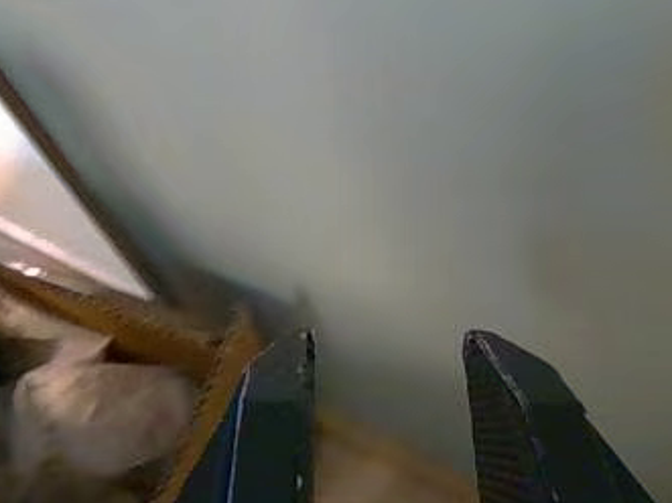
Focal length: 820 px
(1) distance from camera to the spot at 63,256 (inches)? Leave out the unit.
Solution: 35.2
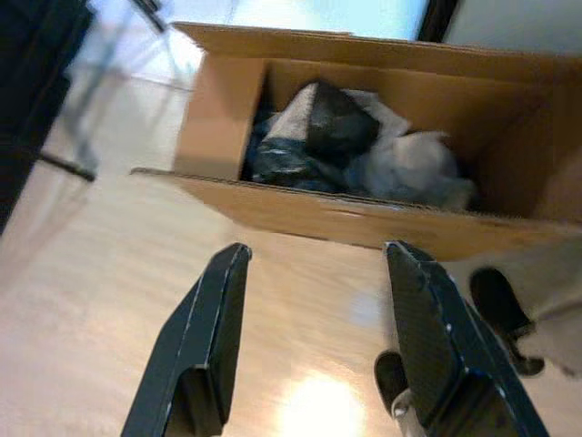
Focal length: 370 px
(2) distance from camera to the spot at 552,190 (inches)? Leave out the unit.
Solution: 15.4
